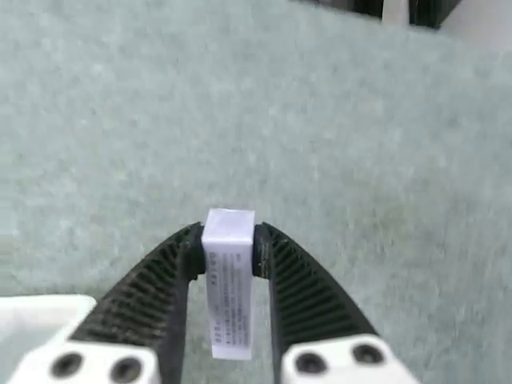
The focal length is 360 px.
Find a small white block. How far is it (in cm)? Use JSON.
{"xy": [230, 295], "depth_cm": 13.7}
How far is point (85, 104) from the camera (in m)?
0.30
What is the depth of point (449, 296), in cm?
28.3
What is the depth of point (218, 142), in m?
0.30
